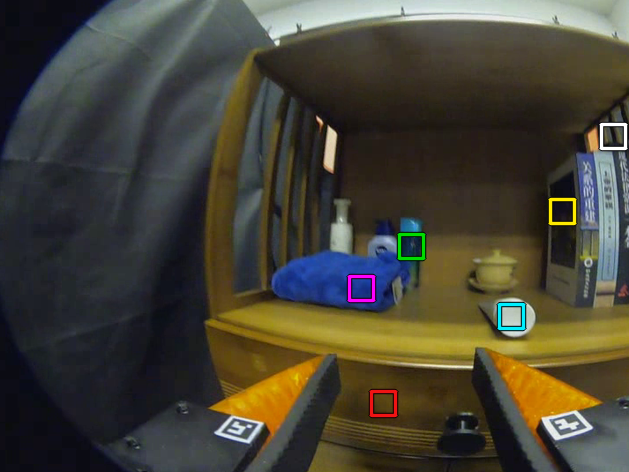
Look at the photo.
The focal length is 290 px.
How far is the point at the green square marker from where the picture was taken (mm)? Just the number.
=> 508
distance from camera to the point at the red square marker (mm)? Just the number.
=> 198
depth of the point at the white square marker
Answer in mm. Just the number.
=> 256
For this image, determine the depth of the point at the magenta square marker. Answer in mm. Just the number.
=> 338
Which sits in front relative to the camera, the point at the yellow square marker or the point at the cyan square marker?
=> point at the cyan square marker
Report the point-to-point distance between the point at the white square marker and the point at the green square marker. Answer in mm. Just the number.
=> 454
